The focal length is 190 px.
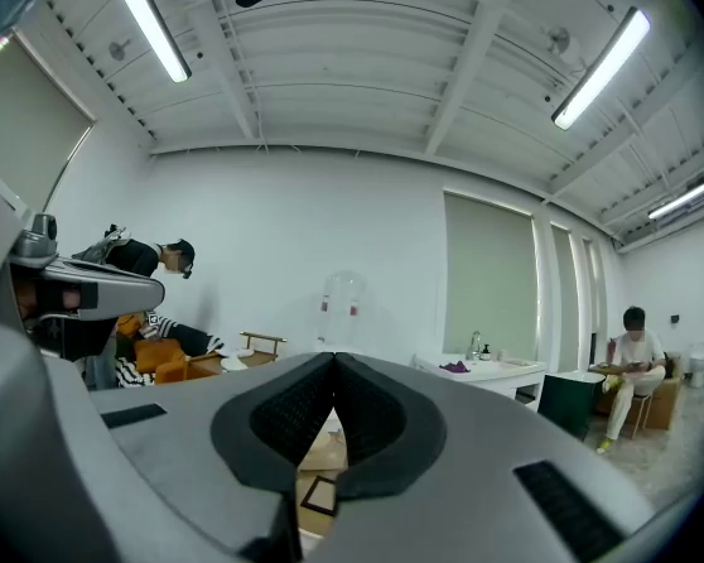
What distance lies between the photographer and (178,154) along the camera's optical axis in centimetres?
174.1

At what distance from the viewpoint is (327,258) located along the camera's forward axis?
1.604 meters

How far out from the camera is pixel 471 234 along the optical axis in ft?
5.968

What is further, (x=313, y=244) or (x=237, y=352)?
(x=313, y=244)

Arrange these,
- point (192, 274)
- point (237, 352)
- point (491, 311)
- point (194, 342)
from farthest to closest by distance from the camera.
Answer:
point (491, 311), point (192, 274), point (194, 342), point (237, 352)

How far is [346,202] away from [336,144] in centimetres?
66.3

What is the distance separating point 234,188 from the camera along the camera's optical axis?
5.502ft

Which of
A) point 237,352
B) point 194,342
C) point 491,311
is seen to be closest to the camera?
point 237,352

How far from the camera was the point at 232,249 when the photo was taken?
1.573 m

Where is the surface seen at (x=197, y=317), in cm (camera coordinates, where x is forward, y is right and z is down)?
(145.1, -141.8, 37.0)

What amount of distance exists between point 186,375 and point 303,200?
1638 millimetres

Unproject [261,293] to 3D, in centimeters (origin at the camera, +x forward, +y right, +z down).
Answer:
(152.5, -76.6, 11.4)

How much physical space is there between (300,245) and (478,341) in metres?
1.755

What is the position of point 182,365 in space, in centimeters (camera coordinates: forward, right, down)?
(88.1, -102.0, 54.9)

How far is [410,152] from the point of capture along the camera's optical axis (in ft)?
5.377

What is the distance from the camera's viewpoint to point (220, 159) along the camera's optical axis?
1.736 m

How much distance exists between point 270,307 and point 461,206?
219.6 cm

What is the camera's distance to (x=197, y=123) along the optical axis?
4.596 ft

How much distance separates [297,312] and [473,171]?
2.306 meters

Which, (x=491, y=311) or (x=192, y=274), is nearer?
(x=192, y=274)

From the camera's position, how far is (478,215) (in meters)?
1.884

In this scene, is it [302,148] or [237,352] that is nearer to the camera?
[237,352]

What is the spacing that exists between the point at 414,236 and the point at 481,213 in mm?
1001
